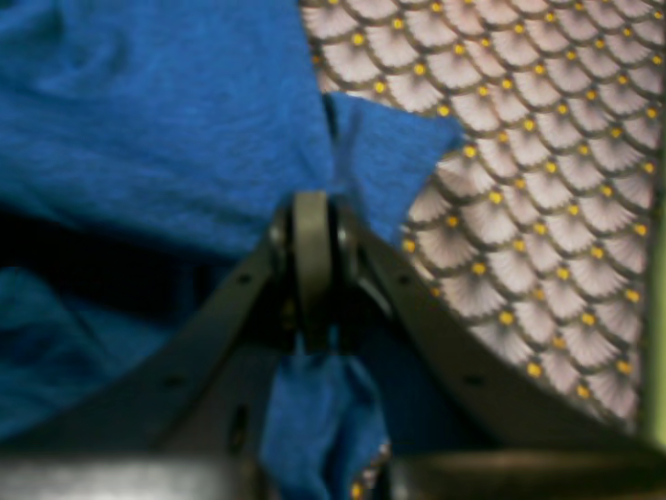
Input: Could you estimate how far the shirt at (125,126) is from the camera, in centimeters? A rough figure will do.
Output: 16
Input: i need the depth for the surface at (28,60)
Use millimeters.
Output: 153
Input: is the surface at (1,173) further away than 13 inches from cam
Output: no
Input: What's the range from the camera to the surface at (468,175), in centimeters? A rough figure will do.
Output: 21
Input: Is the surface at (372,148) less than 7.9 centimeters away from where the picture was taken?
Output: no
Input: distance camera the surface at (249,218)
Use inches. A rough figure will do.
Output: 6
